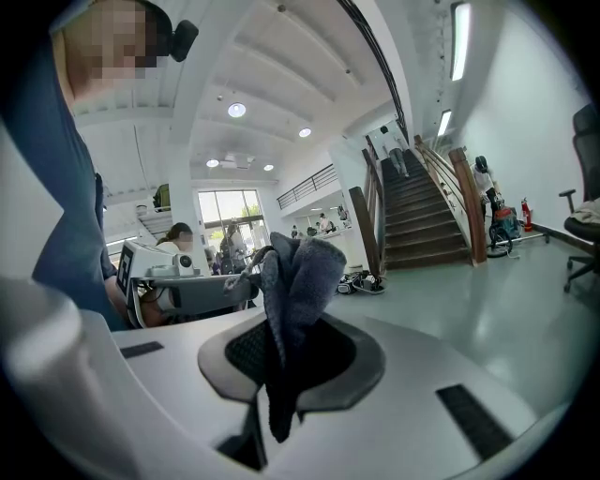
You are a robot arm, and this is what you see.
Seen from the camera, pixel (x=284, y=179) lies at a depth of 853 cm.
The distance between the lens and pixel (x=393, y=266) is 183 cm.
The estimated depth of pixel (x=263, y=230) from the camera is 840 cm.
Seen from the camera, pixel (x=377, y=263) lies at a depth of 186 cm.
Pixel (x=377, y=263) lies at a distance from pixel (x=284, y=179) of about 802 cm.
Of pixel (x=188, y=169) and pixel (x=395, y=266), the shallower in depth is pixel (x=188, y=169).
